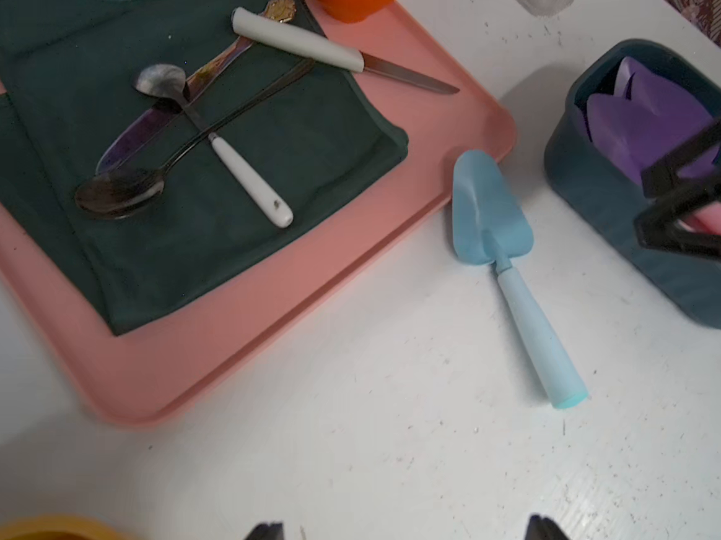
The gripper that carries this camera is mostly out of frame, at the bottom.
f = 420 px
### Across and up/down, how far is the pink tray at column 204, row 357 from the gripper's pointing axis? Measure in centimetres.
left 12.9 / down 6.3

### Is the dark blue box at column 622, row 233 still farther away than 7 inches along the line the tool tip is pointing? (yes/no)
Yes.

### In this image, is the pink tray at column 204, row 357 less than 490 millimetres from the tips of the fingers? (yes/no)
Yes.

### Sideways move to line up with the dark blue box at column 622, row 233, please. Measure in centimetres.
right 18.1

